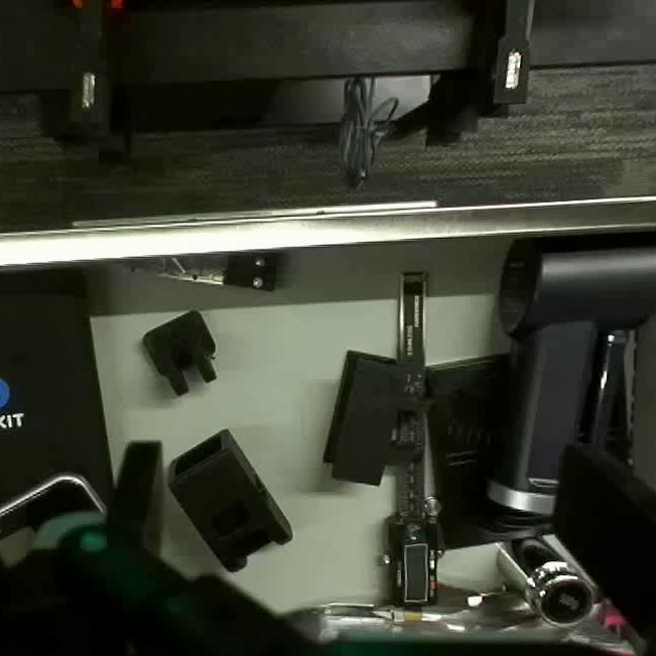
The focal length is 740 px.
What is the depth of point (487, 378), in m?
0.477
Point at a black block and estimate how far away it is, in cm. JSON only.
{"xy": [222, 495], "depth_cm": 45.0}
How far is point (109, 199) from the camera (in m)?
1.265
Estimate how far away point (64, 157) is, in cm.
124.9
